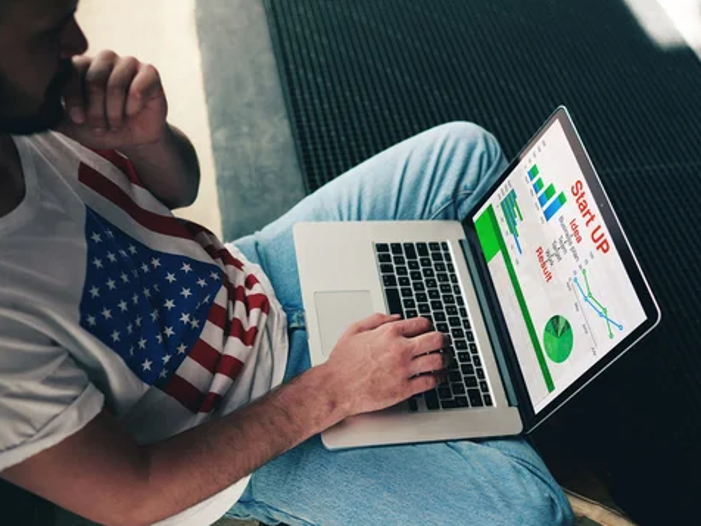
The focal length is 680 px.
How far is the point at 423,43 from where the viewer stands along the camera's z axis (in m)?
2.32

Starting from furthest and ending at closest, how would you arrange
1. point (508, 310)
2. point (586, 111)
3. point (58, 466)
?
1. point (586, 111)
2. point (508, 310)
3. point (58, 466)

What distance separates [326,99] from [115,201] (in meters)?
1.23

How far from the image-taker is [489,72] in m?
2.27

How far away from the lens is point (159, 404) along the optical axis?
1.02 meters

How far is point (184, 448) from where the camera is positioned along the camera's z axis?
95cm

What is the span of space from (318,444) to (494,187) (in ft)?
1.88

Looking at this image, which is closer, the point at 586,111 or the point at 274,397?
the point at 274,397

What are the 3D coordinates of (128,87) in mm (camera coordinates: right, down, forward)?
(-329, -260, 1013)

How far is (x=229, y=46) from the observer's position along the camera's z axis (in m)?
2.32

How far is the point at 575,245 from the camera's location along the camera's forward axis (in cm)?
107

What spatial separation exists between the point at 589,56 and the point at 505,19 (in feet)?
1.06

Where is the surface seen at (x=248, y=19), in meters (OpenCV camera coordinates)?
(-0.36, -0.85, 2.38)

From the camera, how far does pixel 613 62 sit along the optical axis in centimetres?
232

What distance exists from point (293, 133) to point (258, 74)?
11.5 inches

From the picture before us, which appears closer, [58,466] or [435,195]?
[58,466]

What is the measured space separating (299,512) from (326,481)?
71 mm

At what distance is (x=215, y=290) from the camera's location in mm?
1110

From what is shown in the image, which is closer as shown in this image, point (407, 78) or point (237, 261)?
point (237, 261)

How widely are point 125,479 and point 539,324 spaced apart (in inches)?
26.9

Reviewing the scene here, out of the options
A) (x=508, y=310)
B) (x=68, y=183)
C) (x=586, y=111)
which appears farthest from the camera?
(x=586, y=111)

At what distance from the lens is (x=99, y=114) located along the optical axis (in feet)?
3.33

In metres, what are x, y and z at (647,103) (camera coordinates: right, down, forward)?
(0.99, -0.53, 2.23)
